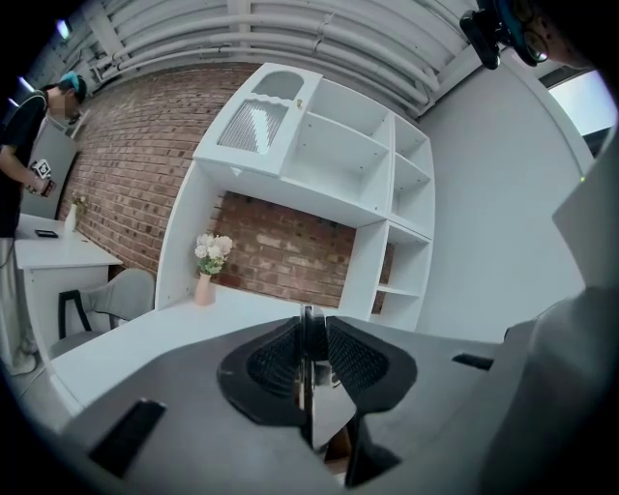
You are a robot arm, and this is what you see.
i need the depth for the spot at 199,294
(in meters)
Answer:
Somewhere near 0.477 meters.
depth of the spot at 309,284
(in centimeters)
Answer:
74.0 centimeters from the camera.
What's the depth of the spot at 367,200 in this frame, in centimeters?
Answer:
64.4 centimeters, roughly.
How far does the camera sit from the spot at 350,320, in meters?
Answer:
It's 0.105 meters away.
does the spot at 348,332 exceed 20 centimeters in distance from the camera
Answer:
No
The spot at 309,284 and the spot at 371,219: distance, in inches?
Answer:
It's about 17.1 inches.
